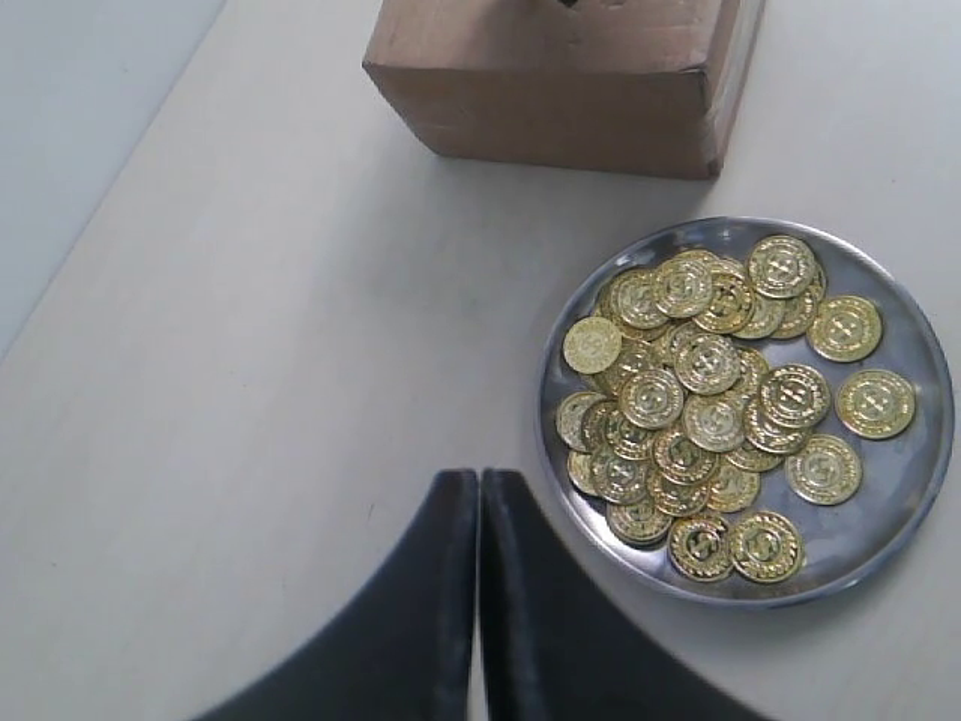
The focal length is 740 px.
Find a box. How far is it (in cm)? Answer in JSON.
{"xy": [619, 86], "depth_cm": 36.1}
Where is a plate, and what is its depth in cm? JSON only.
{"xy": [852, 536], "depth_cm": 35.0}
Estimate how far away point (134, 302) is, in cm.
58.5
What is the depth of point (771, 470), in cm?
37.4
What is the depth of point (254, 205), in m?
0.56
